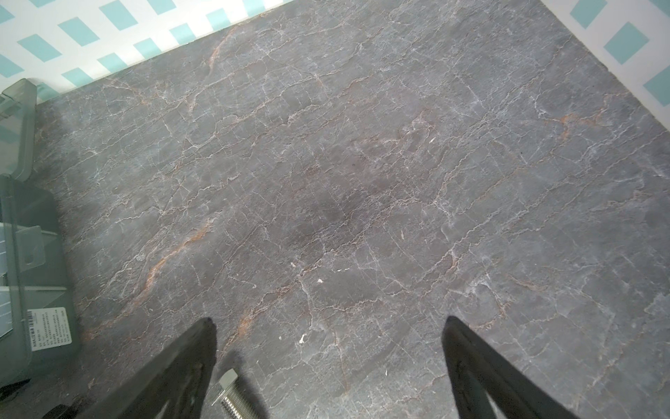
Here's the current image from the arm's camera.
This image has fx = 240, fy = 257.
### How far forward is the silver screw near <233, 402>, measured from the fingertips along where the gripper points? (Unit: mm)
36 mm ahead.

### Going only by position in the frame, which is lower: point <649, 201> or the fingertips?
The fingertips are lower in the frame.

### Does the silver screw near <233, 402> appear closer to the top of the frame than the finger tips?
No.

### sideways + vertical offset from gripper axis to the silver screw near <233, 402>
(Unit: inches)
Move the gripper 2.9 in to the left and 5.0 in down.

